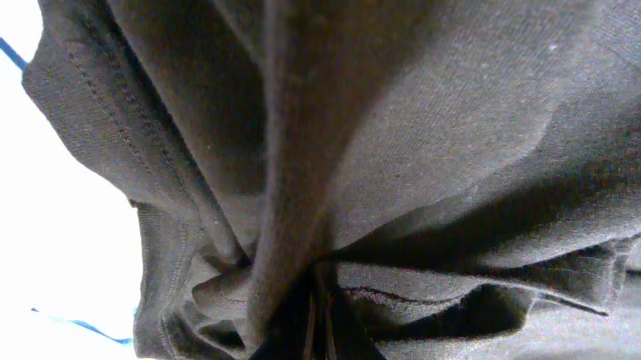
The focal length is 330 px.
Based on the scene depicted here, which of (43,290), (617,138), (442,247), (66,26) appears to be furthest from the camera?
(43,290)

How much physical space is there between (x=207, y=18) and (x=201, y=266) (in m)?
0.113

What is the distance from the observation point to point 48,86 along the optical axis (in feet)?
0.286

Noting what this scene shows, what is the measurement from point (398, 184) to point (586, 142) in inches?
2.48

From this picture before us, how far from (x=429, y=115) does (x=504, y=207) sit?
0.056m

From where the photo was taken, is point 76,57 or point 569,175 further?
point 569,175

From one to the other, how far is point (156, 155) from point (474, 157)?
0.332 feet

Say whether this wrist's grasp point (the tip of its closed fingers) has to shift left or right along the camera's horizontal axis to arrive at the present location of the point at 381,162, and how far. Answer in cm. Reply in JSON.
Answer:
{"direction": "right", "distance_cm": 2.0}

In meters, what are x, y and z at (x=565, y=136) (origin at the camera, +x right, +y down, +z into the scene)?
(0.081, -0.015, 0.108)

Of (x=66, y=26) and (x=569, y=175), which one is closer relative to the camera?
(x=66, y=26)

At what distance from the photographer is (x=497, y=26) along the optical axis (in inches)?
3.25

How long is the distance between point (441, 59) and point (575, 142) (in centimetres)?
6.0

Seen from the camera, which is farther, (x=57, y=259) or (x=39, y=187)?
(x=57, y=259)

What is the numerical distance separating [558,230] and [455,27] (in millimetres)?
84

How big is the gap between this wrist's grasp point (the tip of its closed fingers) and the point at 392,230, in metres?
0.047

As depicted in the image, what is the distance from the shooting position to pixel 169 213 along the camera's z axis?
0.131 meters

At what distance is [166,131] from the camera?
0.102 m

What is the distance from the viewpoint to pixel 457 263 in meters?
0.131

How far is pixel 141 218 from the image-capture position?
13.6 cm

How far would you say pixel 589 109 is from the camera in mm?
101

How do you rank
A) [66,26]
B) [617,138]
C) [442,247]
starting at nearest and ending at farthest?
[66,26], [617,138], [442,247]

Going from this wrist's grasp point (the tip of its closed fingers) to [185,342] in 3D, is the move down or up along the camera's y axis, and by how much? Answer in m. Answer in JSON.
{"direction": "down", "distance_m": 0.067}

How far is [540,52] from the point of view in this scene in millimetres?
85

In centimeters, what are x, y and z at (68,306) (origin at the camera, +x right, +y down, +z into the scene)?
(-14.0, 6.9, 17.8)

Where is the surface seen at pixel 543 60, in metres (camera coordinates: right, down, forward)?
(0.059, -0.032, 0.086)

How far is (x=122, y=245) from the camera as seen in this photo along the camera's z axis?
0.146 metres

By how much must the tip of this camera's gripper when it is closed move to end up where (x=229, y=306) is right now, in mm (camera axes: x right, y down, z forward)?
(-44, 28, 63)
